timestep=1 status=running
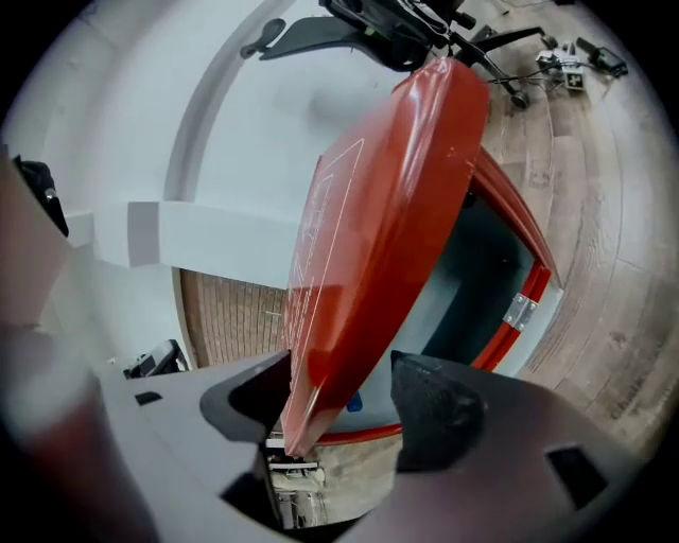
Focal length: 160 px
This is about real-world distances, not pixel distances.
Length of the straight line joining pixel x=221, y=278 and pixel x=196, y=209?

Approximately 54.4 centimeters.

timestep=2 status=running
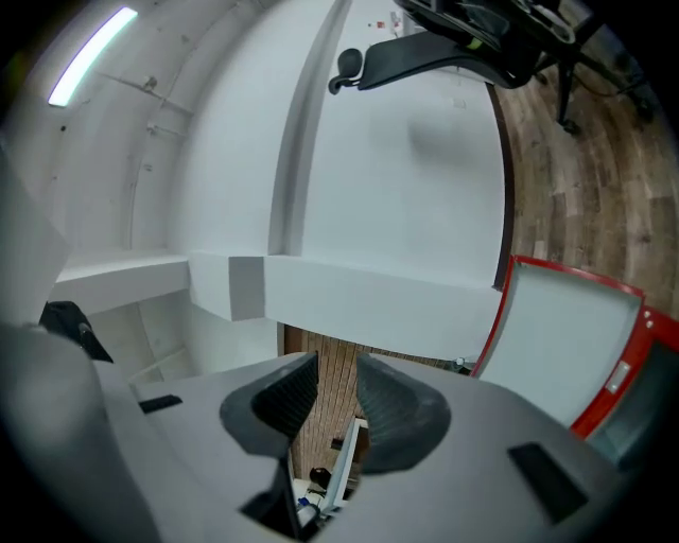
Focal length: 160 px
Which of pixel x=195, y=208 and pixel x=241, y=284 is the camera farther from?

Probably pixel x=195, y=208.

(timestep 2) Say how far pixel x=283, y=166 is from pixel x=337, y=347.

Straight line: 130.0 centimeters.

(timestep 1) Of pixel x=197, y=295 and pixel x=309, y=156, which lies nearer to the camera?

It looks like pixel x=309, y=156 is nearer.

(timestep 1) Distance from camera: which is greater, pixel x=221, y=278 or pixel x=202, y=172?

Pixel x=221, y=278 is further away.

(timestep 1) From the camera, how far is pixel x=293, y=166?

Somewhere near 91.0 centimeters.

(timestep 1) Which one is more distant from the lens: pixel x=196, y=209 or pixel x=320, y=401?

It would be pixel x=196, y=209.

